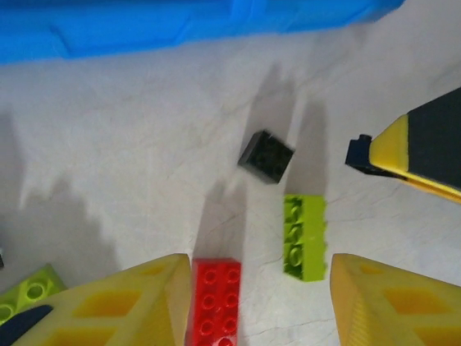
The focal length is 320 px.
Plotting raw top-origin pixel (x, y) centers on a standard y-up chart, which point sits nearer the chart's bottom, the lime green six-stud brick at pixel (x=304, y=237) or the long red brick at pixel (x=215, y=301)?
the lime green six-stud brick

Rotate the picture 270 degrees clockwise. Does the long red brick at pixel (x=215, y=301) end up above or below the lime green six-stud brick at pixel (x=304, y=237)?
below

If the long red brick at pixel (x=215, y=301) slid into the lime green six-stud brick at pixel (x=304, y=237), which way would the lime green six-stud brick at pixel (x=304, y=237) get knocked from the camera's view, left or right?
right

